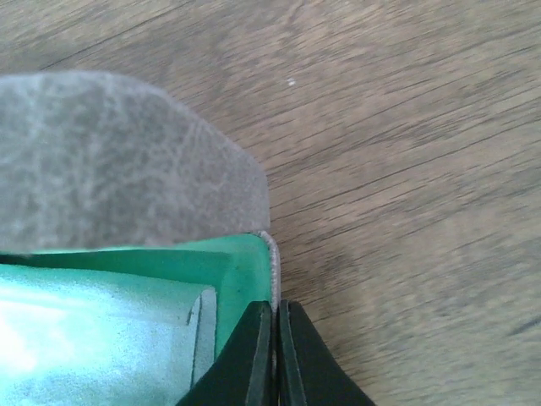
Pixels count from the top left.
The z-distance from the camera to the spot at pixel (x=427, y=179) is 11 cm.
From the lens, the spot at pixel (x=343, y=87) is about 12 cm away.
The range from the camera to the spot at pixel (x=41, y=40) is 14 cm.
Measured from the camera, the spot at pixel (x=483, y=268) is 10 cm away.
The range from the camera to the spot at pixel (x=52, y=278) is 11 cm.
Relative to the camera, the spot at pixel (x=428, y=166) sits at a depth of 11 cm.
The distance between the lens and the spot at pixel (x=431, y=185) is 11 cm.
